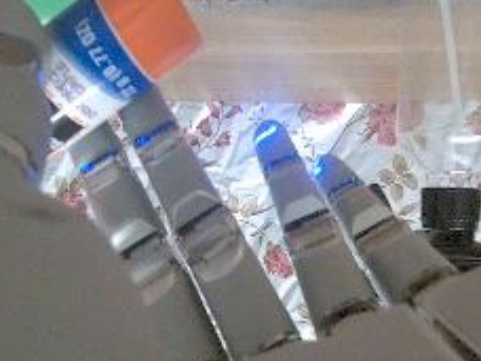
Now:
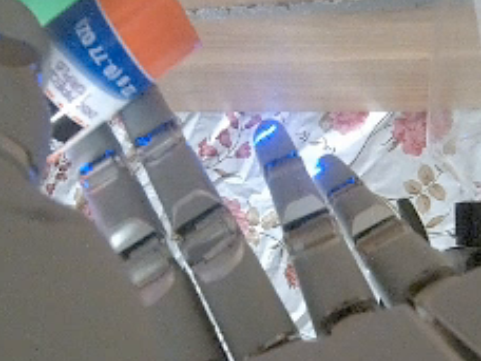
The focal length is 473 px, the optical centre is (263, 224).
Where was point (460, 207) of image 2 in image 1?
[426, 193]
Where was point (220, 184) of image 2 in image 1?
[209, 178]
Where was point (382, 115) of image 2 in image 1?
[358, 106]
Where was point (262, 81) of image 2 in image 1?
[242, 71]
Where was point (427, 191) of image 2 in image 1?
[400, 180]
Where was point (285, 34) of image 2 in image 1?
[265, 27]
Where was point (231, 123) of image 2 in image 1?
[211, 112]
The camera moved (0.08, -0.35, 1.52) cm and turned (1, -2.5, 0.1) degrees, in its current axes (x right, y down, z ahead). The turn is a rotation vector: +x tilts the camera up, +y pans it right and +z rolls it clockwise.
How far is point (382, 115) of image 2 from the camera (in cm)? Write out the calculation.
Same point in image 1: (358, 106)
Lens distortion: small, but non-square pixels can throw off triangulation
Depth by eye ≈ 55.8 cm
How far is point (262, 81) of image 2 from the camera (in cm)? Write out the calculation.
Same point in image 1: (242, 71)
Lens distortion: small, but non-square pixels can throw off triangulation
Depth by eye ≈ 46.7 cm
